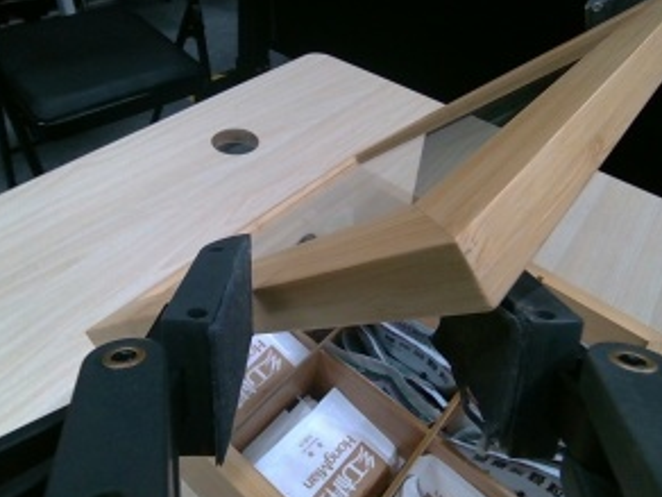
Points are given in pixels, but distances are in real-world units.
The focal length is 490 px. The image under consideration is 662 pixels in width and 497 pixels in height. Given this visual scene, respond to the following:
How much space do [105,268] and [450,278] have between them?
1.172 ft

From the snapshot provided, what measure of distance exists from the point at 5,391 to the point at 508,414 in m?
0.32

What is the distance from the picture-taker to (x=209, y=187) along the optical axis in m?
0.46

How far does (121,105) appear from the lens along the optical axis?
3.233 feet

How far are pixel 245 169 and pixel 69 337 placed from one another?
9.06 inches

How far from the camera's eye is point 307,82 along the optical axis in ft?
2.06

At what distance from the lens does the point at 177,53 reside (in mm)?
1092

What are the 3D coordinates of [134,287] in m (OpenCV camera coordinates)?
(-0.148, 0.029, 0.365)

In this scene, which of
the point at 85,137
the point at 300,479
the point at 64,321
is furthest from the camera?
the point at 85,137

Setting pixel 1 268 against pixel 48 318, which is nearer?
pixel 48 318

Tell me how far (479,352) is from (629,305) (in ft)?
1.30

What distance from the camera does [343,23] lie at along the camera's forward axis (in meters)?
1.38

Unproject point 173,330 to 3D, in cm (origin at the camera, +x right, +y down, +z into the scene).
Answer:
(-2.3, 1.2, 7.2)

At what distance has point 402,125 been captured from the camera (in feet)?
1.90

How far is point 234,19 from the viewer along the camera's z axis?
7.097 feet

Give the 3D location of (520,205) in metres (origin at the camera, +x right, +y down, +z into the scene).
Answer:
(0.029, -0.007, 0.078)

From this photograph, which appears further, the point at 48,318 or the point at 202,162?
the point at 202,162

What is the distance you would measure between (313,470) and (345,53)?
1.36 metres

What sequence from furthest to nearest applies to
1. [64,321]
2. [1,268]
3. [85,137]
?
[85,137] → [1,268] → [64,321]

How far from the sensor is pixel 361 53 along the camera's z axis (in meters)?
1.38

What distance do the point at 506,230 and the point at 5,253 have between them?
16.15 inches

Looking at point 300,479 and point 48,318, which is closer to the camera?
point 300,479

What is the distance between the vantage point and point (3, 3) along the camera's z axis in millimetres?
752
